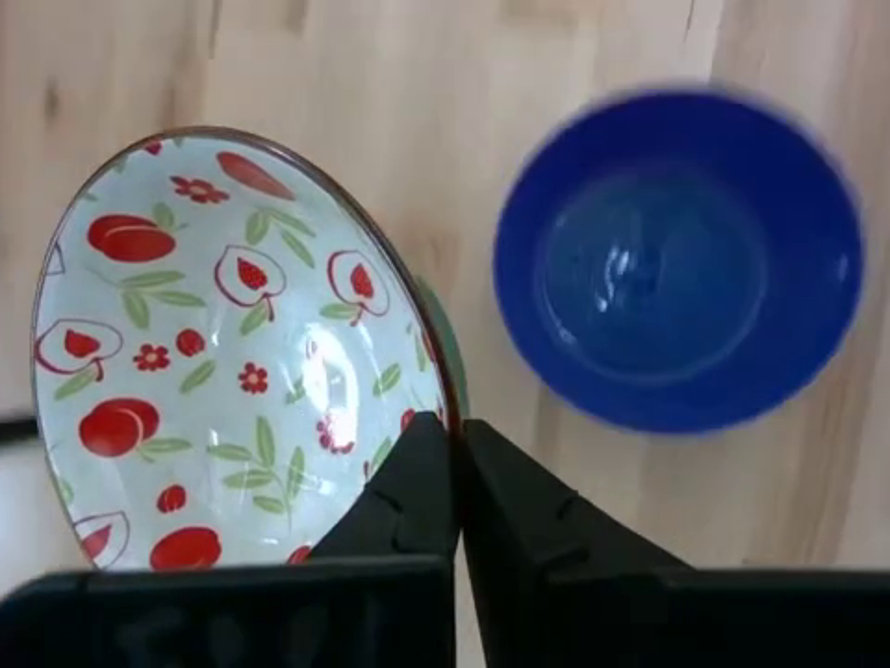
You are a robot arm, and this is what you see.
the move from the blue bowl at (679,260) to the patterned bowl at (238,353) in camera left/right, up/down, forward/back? left by 0.163 m, then down by 0.038 m, then back by 0.091 m
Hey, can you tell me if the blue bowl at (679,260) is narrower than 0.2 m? yep
